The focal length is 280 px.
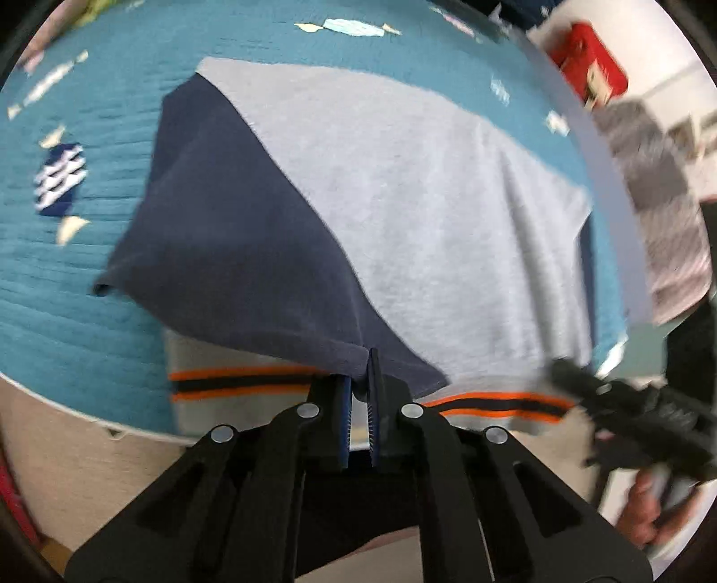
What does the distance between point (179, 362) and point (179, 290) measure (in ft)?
0.13

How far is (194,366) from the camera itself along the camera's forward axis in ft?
0.42

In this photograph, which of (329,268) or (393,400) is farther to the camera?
(329,268)

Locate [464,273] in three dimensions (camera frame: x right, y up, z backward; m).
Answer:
(0.074, 0.012, -0.184)

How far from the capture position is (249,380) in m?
0.13

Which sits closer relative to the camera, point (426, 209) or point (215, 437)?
point (215, 437)

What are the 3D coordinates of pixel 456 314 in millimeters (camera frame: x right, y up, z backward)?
(66, -16, -178)

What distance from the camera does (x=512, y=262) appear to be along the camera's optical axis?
7.96 inches

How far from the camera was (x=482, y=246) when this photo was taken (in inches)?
7.57

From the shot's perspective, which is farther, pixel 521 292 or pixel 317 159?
pixel 521 292

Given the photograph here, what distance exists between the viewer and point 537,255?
0.21 meters

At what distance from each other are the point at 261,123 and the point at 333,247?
0.11m

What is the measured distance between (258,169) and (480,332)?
0.609 ft

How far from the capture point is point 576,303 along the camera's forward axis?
0.23 meters

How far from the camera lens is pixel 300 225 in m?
0.15

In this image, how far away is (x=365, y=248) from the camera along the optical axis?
16.5 cm

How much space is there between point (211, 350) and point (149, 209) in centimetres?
9.9
